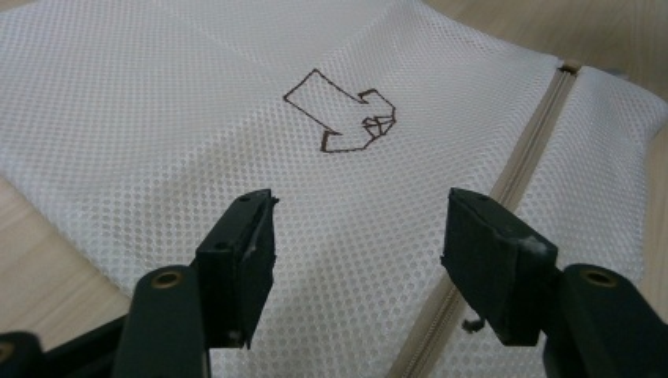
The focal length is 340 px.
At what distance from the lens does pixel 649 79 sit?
27.7cm

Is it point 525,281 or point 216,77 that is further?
point 216,77

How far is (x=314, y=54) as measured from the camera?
0.777 ft

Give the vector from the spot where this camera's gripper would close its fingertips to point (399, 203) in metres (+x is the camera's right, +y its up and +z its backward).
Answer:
(0.024, 0.000, -0.062)

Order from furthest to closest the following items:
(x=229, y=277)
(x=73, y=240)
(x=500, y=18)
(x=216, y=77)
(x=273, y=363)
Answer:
(x=500, y=18)
(x=216, y=77)
(x=73, y=240)
(x=273, y=363)
(x=229, y=277)

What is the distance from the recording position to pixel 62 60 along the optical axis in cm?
20.3

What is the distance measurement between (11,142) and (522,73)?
12.39 inches

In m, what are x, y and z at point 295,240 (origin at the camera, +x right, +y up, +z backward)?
(-0.018, -0.024, -0.159)

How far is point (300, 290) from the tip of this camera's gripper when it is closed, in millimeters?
53

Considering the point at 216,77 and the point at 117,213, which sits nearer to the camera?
the point at 117,213

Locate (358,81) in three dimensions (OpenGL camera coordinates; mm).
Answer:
(16, 72, -228)

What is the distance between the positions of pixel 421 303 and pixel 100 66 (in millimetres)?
224

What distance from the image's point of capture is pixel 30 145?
0.168 m

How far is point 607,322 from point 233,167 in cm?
15.8

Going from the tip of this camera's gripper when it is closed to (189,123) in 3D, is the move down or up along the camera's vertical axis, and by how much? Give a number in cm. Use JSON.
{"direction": "up", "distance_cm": 4.3}

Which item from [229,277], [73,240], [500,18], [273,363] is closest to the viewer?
[229,277]

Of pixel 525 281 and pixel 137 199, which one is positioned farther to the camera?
pixel 137 199

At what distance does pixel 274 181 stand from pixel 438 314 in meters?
0.099

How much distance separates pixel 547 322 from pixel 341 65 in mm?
201

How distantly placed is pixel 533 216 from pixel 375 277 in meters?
0.085

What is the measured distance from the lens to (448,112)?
222 millimetres

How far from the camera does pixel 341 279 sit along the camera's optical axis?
0.491ft

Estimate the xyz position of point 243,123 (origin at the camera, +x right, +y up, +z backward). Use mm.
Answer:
(-51, 37, -191)

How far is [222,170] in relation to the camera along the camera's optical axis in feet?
0.571

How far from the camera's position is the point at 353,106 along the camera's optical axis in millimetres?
215

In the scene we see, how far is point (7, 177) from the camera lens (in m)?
0.159

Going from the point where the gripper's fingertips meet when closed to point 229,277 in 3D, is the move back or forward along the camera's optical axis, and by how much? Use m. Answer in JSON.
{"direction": "back", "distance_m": 0.045}
